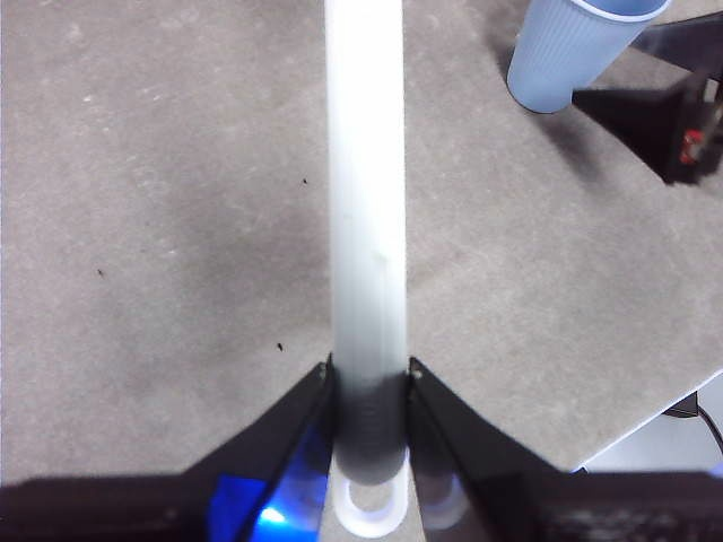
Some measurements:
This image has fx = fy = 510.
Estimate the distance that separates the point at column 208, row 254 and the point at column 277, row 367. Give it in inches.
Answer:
3.5 inches
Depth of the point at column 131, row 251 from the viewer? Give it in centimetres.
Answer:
33.6 centimetres or so.
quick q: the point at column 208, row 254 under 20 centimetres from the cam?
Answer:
No
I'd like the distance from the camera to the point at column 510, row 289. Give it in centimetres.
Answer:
About 35.3 centimetres.
